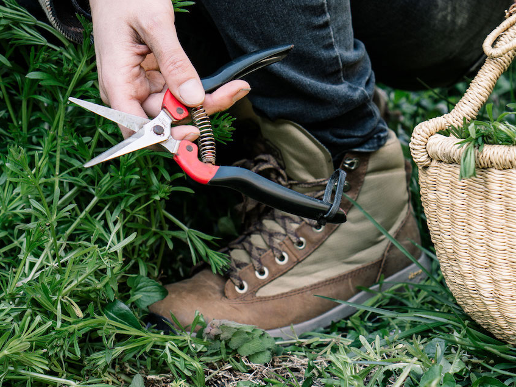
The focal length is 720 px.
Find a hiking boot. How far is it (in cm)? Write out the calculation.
Pixel: (307, 247)
Opposite edges: (182, 326), (406, 168)
Size in pixels = sqrt((406 - 182)^2 + (326 - 168)^2) = 274 px
Actual size: about 22.9 cm
Depth = focal length * actual size / size in pixels = 720 * 22.9 / 274 = 60.2 cm
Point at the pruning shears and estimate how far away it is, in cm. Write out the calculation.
Pixel: (220, 172)
Opposite edges: (70, 98), (340, 201)
Size in pixels = sqrt((340 - 70)^2 + (201 - 98)^2) = 289 px
Actual size: about 18.8 cm
Depth = focal length * actual size / size in pixels = 720 * 18.8 / 289 = 46.8 cm
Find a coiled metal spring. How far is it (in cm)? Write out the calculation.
Pixel: (204, 134)
Opposite edges: (198, 105), (211, 164)
Size in pixels = sqrt((211 - 198)^2 + (164 - 105)^2) = 60 px
Actual size: about 3.9 cm
Depth = focal length * actual size / size in pixels = 720 * 3.9 / 60 = 46.8 cm
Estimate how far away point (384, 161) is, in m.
0.624
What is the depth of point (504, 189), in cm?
44.9
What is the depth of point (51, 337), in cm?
45.8
